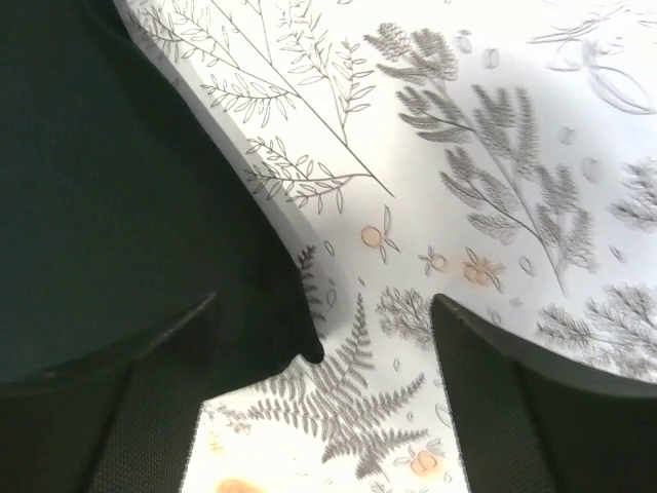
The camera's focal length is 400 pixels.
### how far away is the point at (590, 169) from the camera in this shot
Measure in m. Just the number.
0.13

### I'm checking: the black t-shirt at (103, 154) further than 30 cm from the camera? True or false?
false

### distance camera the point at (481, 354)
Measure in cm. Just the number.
11

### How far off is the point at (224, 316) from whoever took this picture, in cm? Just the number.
18

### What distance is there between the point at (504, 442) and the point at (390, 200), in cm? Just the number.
9

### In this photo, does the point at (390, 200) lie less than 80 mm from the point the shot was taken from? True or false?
false

